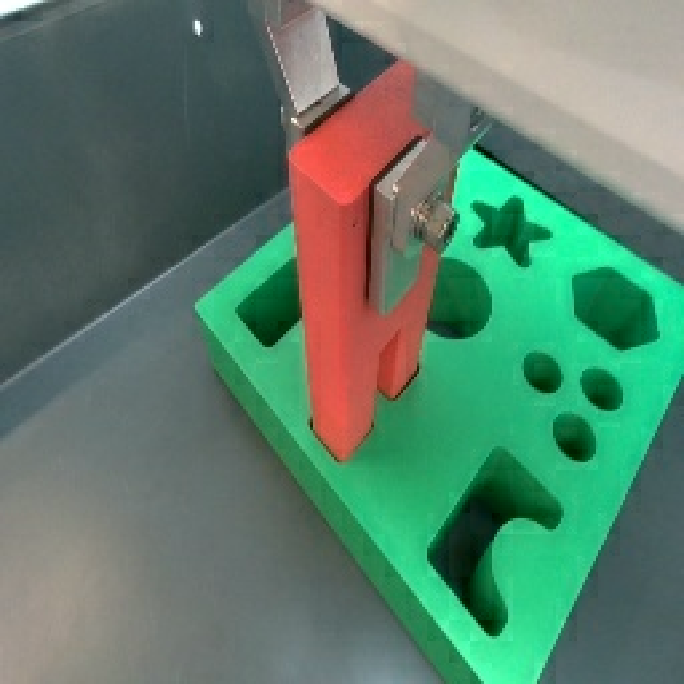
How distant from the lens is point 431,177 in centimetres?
11.6

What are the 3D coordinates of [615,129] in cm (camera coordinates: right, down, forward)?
(4.3, -2.4, 6.3)

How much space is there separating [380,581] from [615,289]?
0.684ft

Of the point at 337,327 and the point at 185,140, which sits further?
the point at 185,140

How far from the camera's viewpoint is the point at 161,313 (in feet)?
1.061

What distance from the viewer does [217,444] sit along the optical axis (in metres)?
0.270

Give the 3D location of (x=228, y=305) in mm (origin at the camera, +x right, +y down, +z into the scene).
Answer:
(-66, -17, 259)

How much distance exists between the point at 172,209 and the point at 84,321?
0.307 ft

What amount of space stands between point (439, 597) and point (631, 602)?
0.123 metres

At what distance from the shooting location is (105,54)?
27.1cm

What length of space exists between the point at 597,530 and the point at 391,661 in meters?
0.110

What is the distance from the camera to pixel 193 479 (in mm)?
259

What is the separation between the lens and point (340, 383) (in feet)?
0.538

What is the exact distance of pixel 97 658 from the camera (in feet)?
0.700

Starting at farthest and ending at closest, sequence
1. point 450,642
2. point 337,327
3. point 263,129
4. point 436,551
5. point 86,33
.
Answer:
point 263,129 → point 86,33 → point 436,551 → point 450,642 → point 337,327

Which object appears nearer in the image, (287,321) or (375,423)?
(375,423)

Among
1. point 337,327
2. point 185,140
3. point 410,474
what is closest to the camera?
point 337,327

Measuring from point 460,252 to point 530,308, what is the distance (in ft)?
0.170

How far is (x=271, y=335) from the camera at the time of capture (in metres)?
0.294

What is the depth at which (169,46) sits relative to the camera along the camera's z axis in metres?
0.294

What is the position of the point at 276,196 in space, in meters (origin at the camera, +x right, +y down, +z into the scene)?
(-0.054, -0.102, 0.390)

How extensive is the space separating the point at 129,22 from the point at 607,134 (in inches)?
12.09

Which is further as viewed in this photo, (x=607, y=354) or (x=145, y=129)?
(x=145, y=129)
